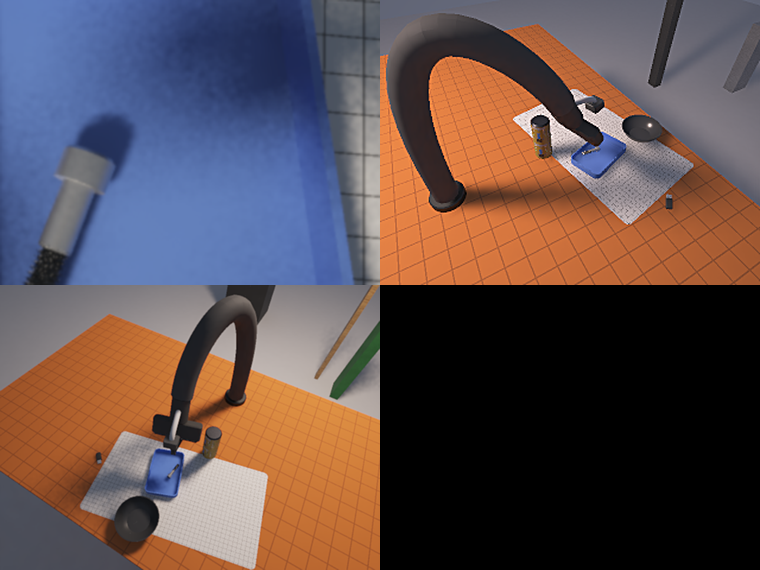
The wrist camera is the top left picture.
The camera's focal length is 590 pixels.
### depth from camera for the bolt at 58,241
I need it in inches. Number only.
6.1

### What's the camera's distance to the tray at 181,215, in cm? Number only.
17.5

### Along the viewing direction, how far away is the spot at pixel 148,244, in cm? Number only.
17.2

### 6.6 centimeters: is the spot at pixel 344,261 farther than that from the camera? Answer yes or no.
Yes

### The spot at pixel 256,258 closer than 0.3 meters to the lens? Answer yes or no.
Yes

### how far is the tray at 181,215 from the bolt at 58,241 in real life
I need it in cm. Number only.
3.9

